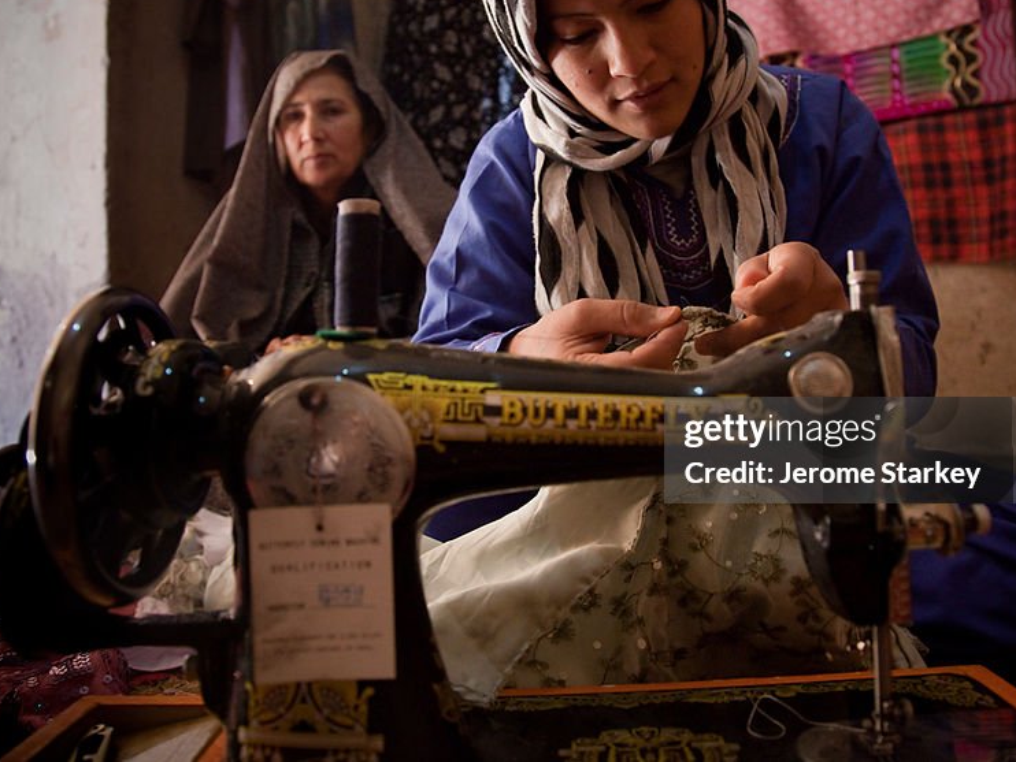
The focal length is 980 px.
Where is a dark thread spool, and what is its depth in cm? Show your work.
Position in the image: (358, 267)
Endpoints: (355, 333), (359, 197)
Size in the image = √((359 - 355)² + (333 - 197)²) = 136 px
Actual size ≈ 7.3 cm
Distance from the camera = focal length × actual size / size in the image = 980 × 7.3 / 136 = 52.6 cm
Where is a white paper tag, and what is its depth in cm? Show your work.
Position in the image: (321, 594)
Endpoints: (318, 508), (326, 680)
Size in the image = √((326 - 318)² + (680 - 508)²) = 172 px
Actual size ≈ 8.7 cm
Distance from the camera = focal length × actual size / size in the image = 980 × 8.7 / 172 = 49.6 cm
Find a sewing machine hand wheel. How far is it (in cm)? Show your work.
Position in the image: (107, 454)
Endpoints: (99, 292), (115, 605)
Size in the image = √((115 - 99)² + (605 - 292)²) = 313 px
Actual size ≈ 15.9 cm
Distance from the camera = focal length × actual size / size in the image = 980 × 15.9 / 313 = 49.8 cm
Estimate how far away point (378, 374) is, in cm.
51.7
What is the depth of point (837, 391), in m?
0.52
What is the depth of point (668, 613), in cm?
64.5
